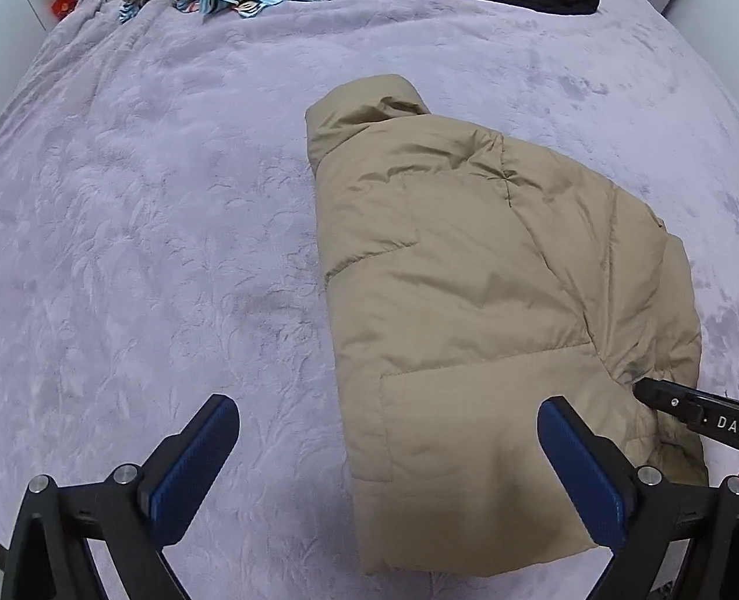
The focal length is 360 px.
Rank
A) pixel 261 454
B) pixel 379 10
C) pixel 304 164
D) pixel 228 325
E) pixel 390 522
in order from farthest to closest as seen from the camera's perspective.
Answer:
pixel 379 10 → pixel 304 164 → pixel 228 325 → pixel 261 454 → pixel 390 522

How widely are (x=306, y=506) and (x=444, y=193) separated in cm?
24.2

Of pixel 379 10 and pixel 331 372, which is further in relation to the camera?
pixel 379 10

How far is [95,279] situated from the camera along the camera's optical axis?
0.291m

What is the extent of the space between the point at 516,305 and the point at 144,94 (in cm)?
53.3

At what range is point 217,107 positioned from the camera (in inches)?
14.04

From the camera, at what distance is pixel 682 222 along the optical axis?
0.307 meters

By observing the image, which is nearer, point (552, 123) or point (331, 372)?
point (331, 372)

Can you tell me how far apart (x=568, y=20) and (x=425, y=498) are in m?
0.747

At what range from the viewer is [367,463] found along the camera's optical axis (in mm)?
176

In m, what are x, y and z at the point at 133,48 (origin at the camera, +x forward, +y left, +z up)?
(0.416, 0.434, 0.447)

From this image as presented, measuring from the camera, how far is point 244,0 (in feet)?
1.352

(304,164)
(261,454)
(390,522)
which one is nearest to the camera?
(390,522)

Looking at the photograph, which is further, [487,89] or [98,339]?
[487,89]

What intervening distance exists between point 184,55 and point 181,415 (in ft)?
1.604

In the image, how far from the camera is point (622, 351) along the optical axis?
184 millimetres

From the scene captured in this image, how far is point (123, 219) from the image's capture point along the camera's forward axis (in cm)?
31.1

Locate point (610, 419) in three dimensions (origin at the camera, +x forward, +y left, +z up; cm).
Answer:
(16.2, -13.6, -7.0)

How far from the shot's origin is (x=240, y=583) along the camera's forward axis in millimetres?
199

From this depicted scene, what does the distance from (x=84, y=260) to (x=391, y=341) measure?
345mm

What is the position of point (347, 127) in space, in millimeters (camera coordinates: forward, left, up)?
(265, 19, 139)

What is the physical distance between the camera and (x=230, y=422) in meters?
0.102

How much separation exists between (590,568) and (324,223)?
0.348 m
